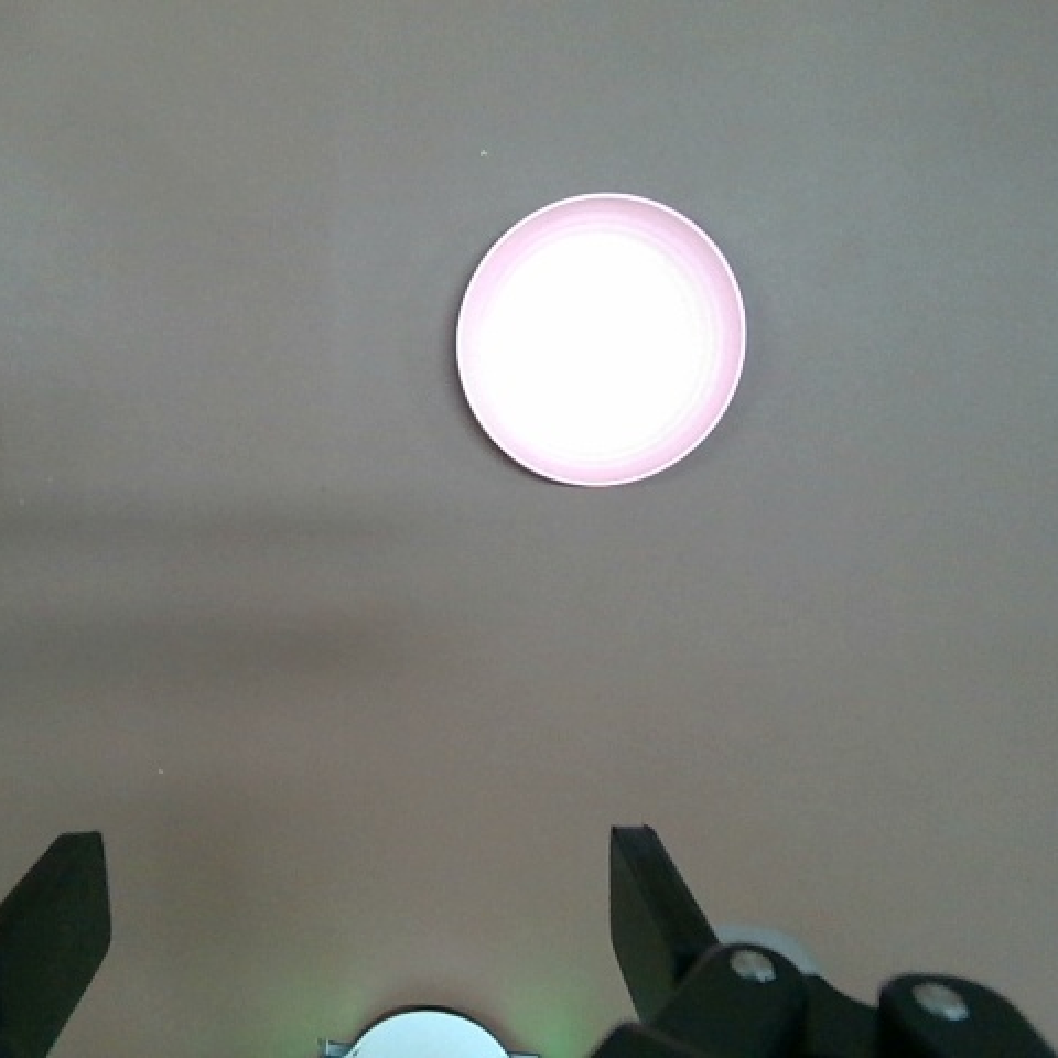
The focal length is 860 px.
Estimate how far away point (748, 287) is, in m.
0.593
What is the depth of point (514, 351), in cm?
59.8
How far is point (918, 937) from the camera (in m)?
0.675
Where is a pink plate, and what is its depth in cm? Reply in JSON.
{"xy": [602, 331], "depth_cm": 59.4}
